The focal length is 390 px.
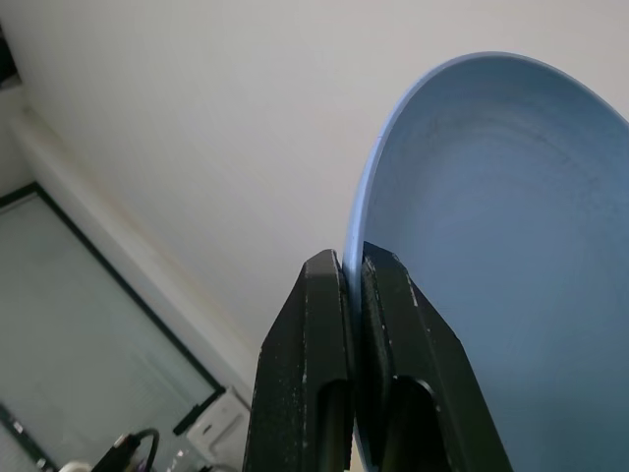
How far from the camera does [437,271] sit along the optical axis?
13.1cm

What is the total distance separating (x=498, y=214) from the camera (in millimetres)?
150

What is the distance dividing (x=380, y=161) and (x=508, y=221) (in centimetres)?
7.2

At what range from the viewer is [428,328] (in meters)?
0.067

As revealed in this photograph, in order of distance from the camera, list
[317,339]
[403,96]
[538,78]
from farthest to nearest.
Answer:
[538,78], [403,96], [317,339]

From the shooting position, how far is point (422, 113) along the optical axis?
125 mm

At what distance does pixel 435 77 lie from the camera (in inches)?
4.68

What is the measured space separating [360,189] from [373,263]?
0.066ft

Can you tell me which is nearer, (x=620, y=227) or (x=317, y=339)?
(x=317, y=339)

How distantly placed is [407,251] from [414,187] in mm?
21

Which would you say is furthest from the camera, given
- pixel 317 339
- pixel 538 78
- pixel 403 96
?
pixel 538 78

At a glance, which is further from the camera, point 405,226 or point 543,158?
point 543,158

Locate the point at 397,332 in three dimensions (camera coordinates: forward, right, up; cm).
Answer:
(6.6, 1.5, -1.6)

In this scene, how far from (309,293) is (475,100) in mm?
109

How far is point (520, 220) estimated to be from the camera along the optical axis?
6.12 inches

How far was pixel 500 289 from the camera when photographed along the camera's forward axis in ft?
0.478

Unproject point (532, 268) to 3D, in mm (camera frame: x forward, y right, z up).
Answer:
(155, 90, -13)

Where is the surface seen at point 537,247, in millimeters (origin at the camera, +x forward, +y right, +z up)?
(158, 94, -5)

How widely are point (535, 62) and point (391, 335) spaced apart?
135 millimetres

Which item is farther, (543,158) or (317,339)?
(543,158)

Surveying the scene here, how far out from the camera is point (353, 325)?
0.247 feet

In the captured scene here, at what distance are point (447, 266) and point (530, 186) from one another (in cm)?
6.0

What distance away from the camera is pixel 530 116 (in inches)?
6.12
